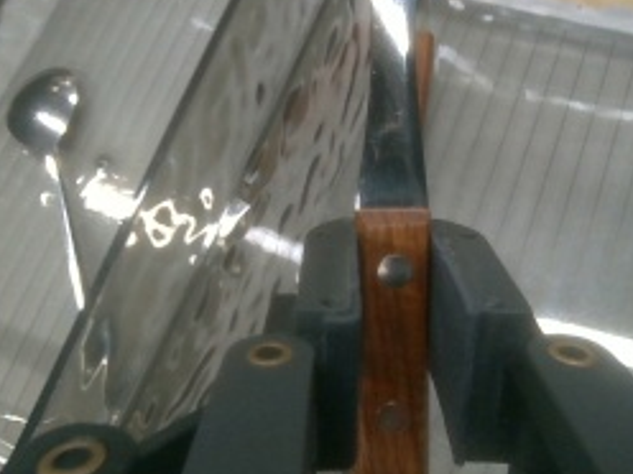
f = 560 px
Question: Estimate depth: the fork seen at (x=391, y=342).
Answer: I'd estimate 8.7 centimetres.

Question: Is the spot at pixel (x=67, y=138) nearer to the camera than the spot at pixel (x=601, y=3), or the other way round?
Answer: That's the spot at pixel (x=601, y=3).

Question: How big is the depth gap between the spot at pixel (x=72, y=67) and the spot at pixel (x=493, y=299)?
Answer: That's about 21.0 centimetres.

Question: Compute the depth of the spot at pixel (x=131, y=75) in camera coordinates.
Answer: I'd say 27.2 centimetres.

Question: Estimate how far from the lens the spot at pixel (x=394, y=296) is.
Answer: Maybe 8.7 centimetres.

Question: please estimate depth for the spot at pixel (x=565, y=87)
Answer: Maybe 22.9 centimetres.

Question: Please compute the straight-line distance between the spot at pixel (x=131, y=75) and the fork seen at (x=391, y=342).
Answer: I get 23.2 centimetres.

